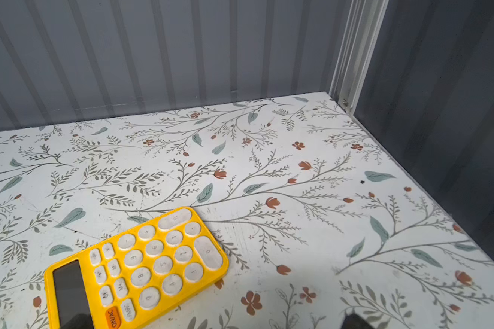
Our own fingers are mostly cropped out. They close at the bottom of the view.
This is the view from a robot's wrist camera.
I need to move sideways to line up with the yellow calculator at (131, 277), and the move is 6.9 cm left.
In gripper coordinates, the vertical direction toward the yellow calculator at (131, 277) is down.
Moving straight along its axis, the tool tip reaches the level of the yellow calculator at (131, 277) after 9.3 cm.
